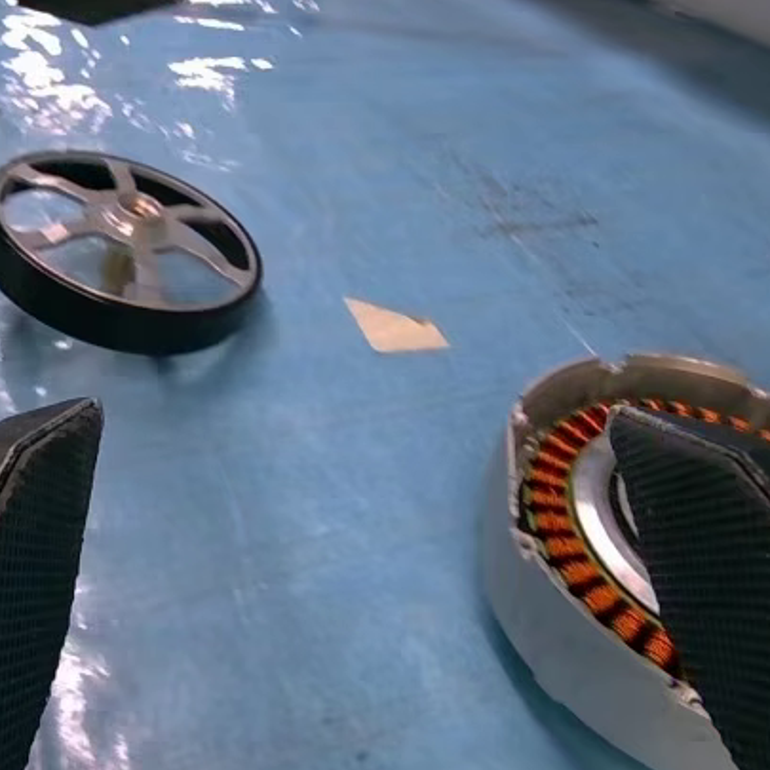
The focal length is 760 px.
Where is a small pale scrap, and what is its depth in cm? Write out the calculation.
Pixel: (390, 331)
Edge pixels: (358, 322), (443, 347)
Size in pixels = sqrt((443 - 358)^2 + (347 - 322)^2) = 89 px
True size: about 2.8 cm
Distance from the camera = focal length * true size / size in pixels = 760 * 2.8 / 89 = 23.9 cm
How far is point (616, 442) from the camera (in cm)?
10.5
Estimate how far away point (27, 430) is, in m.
0.088
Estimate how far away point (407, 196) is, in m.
0.312
